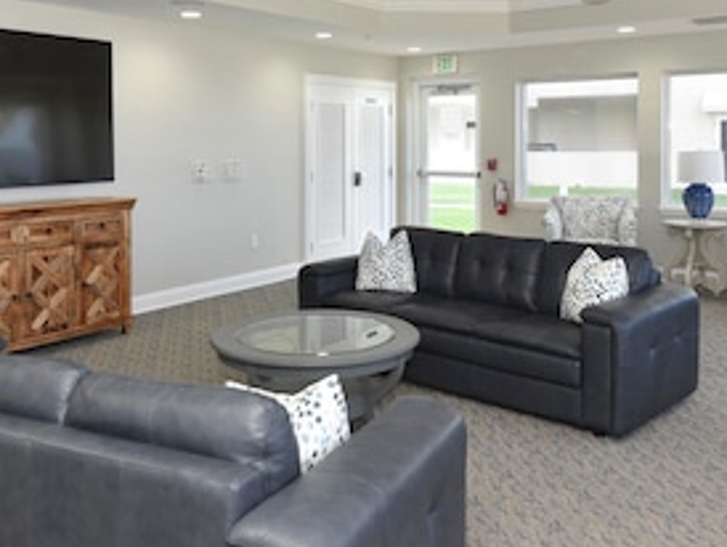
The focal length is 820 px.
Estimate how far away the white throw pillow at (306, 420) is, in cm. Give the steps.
Opposite edges: (224, 387), (343, 387)
Real span ≈ 31.6 cm
Apparent span = 343 − 224 = 119 px
Depth = focal length × real span ÷ apparent span = 820 × 31.6 ÷ 119 = 217.7 cm
